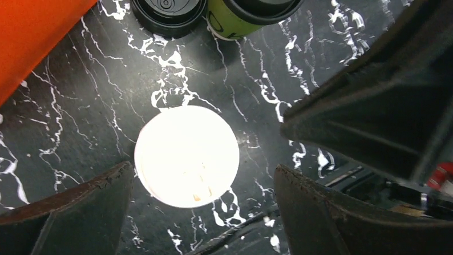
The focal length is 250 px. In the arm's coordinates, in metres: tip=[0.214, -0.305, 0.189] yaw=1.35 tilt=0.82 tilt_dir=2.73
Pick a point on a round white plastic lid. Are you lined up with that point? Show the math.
Round white plastic lid: pixel (186, 153)
Where the gripper would land, going straight down: (189, 155)
Error right in the picture ≈ -0.002 m
Error up in the picture ≈ 0.002 m
Picture right, in the arm's axes = (cos(yaw), sin(yaw)) = (cos(1.35), sin(1.35)) = (0.219, 0.976)
Picture up, in the arm's axes = (-sin(yaw), cos(yaw)) = (-0.976, 0.219)
Move = error right * picture right + error up * picture up = -0.002 * (0.219, 0.976) + 0.002 * (-0.976, 0.219) = (-0.002, -0.002) m
New position = tip + move = (0.214, -0.305) + (-0.002, -0.002) = (0.212, -0.307) m
Length of the move = sqrt((-0.002)^2 + (-0.002)^2) = 0.003 m
Lined up (within 0.02 m)? 0.003 < 0.02, so yes
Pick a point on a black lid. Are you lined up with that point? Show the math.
Black lid: pixel (168, 17)
Where the gripper would land, going straight down: (189, 155)
Error right in the picture ≈ -0.013 m
Error up in the picture ≈ 0.141 m
Picture right, in the arm's axes = (cos(yaw), sin(yaw)) = (cos(1.35), sin(1.35)) = (0.219, 0.976)
Picture up, in the arm's axes = (-sin(yaw), cos(yaw)) = (-0.976, 0.219)
Move = error right * picture right + error up * picture up = -0.013 * (0.219, 0.976) + 0.141 * (-0.976, 0.219) = (-0.140, 0.018) m
New position = tip + move = (0.214, -0.305) + (-0.140, 0.018) = (0.074, -0.287) m
Length of the move = sqrt((-0.140)^2 + 0.018^2) = 0.141 m
Lined up (within 0.02 m)? 0.141 >= 0.02, so no
